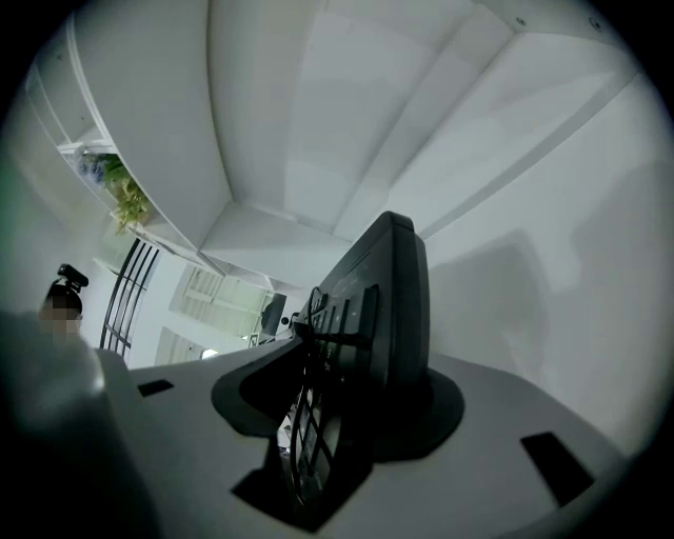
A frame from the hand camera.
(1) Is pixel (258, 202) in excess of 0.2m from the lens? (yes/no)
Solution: Yes.
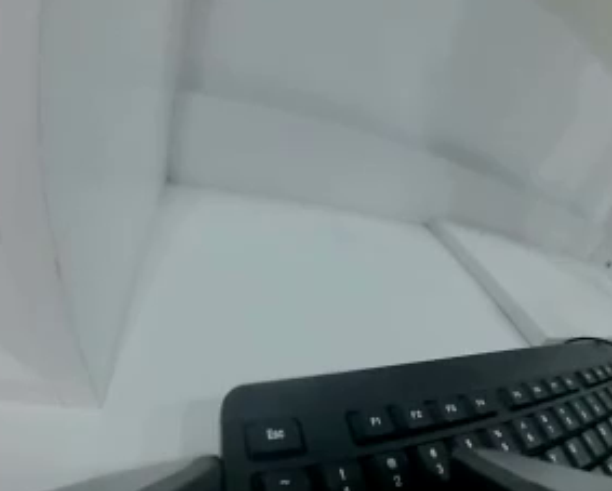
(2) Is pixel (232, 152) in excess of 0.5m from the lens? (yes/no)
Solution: No.
